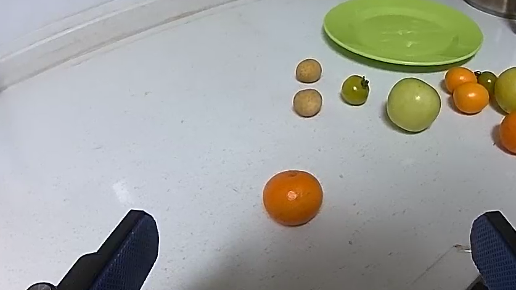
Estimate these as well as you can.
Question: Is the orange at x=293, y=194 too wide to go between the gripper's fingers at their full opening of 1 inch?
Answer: yes

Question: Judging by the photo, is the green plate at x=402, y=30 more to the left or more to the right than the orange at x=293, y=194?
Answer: right

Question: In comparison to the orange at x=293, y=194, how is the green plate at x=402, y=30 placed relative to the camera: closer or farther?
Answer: farther

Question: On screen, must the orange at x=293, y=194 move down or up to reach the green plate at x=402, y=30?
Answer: up

